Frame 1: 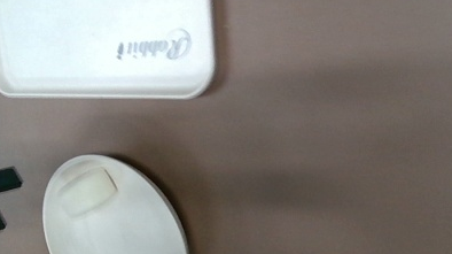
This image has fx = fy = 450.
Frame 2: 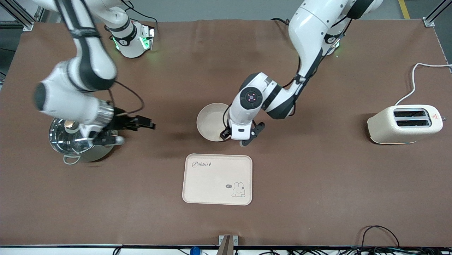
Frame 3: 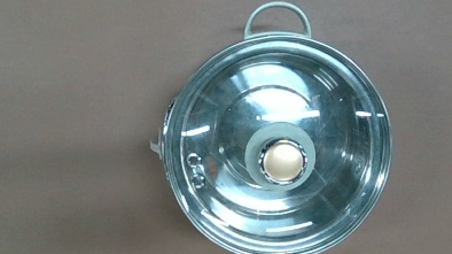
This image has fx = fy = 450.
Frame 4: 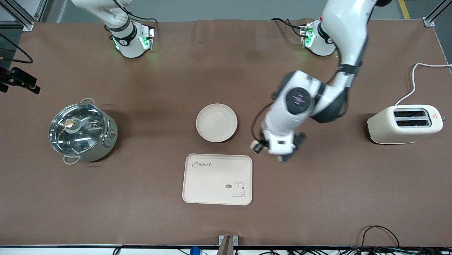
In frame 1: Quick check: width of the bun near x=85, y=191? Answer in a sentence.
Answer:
For the bun near x=85, y=191, the width is 3.9 cm.
